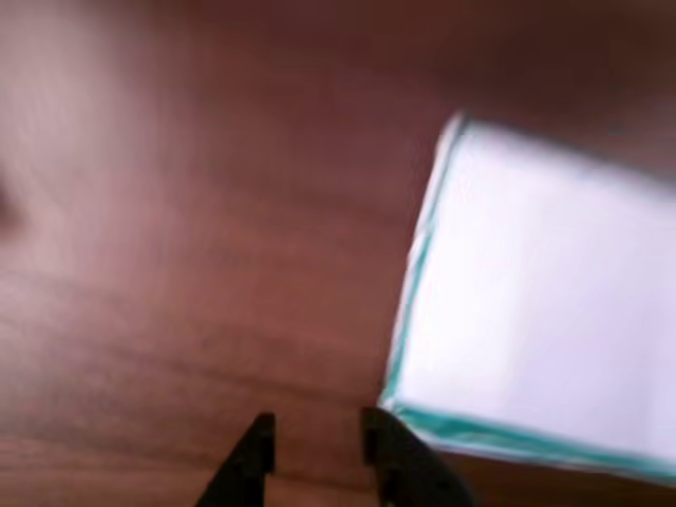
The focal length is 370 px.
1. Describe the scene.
A blurry view looks down on a reddish-brown surface with a wood-like grain. A white, flat-looking item with teal edging extends out of view on the right. Two dark gripper fingertips show at the bottom.
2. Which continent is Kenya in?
Kenya is in Africa.
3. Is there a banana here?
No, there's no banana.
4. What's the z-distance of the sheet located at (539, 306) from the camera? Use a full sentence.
The z-distance from the camera to the sheet located at (539, 306) is 20.7 cm.
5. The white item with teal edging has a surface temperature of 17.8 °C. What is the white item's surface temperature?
Its surface temperature is 17.8 °C.
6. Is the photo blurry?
Yes, it's quite blurry.
